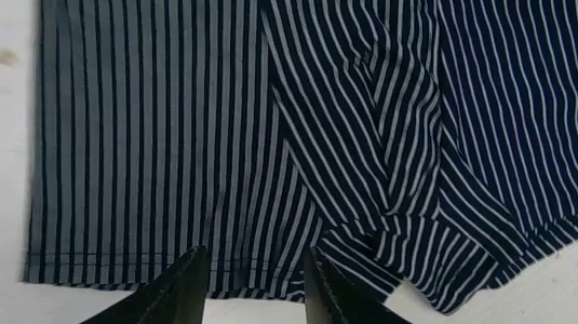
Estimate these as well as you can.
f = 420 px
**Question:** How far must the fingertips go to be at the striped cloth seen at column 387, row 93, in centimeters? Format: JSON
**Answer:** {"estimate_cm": 12.3}

